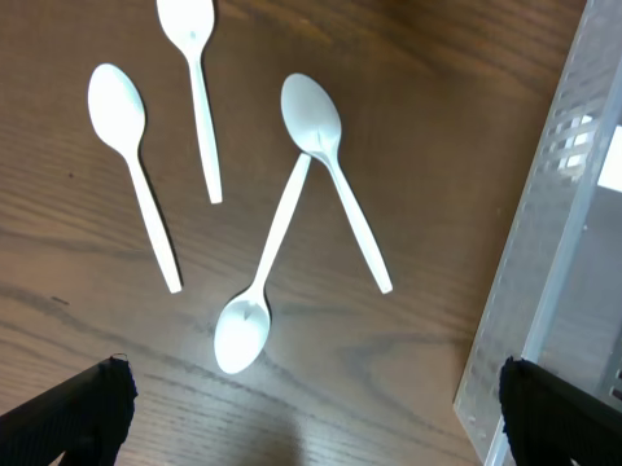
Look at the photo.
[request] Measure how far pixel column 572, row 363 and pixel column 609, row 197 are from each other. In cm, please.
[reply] 12.5 centimetres
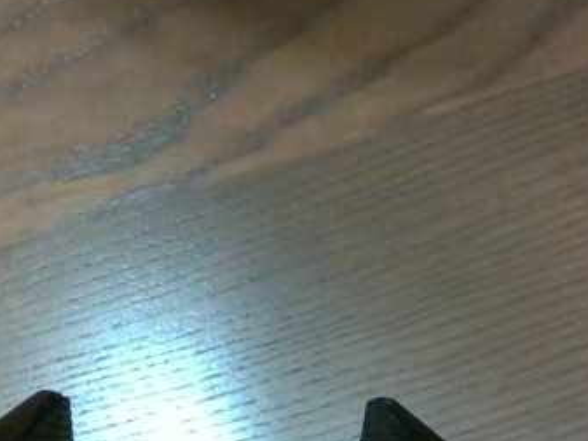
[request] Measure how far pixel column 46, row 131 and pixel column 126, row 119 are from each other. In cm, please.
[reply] 2.7 centimetres
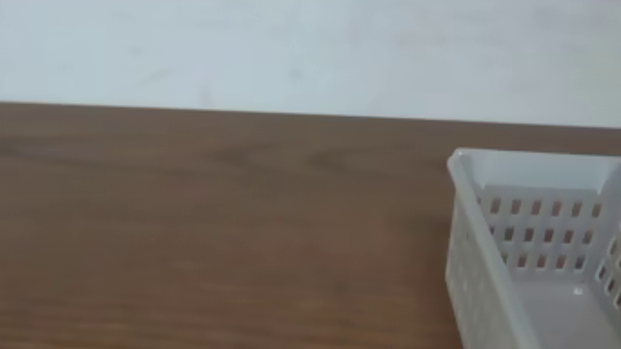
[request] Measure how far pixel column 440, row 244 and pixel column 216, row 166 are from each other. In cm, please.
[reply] 20.1 centimetres
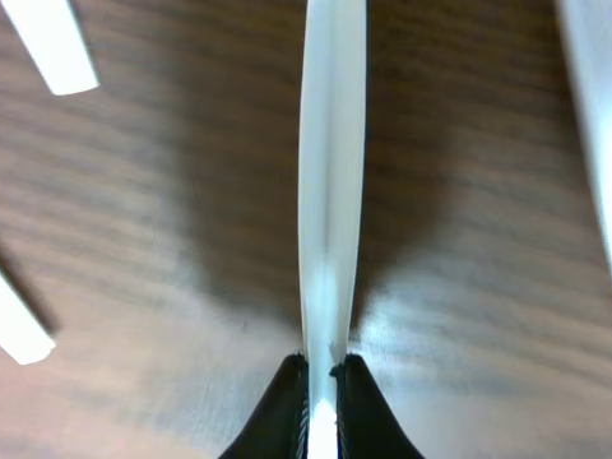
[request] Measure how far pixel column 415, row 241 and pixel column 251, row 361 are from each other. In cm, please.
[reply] 5.3 centimetres
